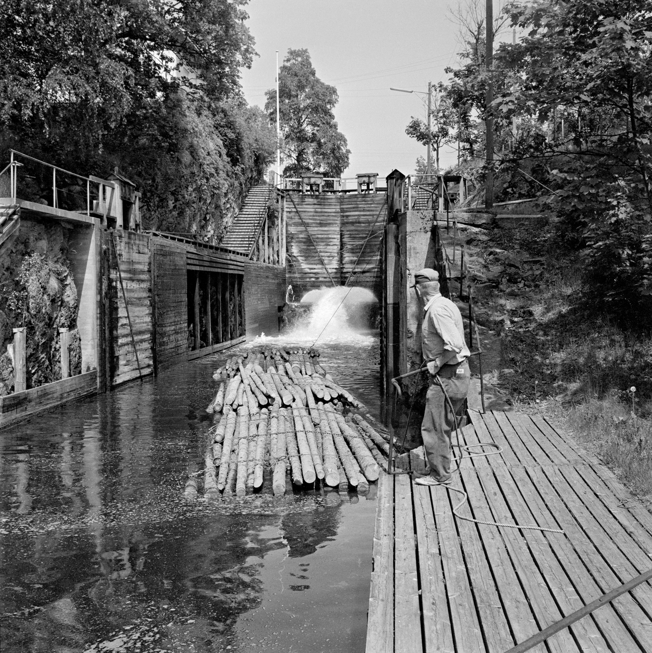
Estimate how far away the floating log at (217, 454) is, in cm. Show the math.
Edges: (217, 442), (217, 467)
True size ≈ 35.8 cm
Size in pixels = 467 - 442 = 25 px
Focal length ≈ 660 px
Depth = focal length · true size / size in pixels = 660 · 35.8 / 25 = 945.1 cm
